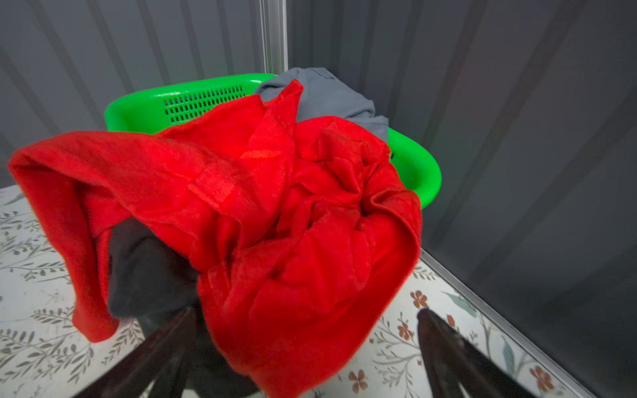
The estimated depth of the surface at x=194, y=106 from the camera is 366 mm.
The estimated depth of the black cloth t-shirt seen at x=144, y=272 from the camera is 118 mm.
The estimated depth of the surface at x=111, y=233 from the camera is 137 mm.
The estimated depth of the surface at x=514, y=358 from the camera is 189 mm.
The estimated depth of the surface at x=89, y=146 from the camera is 117 mm.
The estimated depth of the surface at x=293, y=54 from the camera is 423 mm.
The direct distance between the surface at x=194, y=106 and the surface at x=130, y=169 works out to 286 mm.
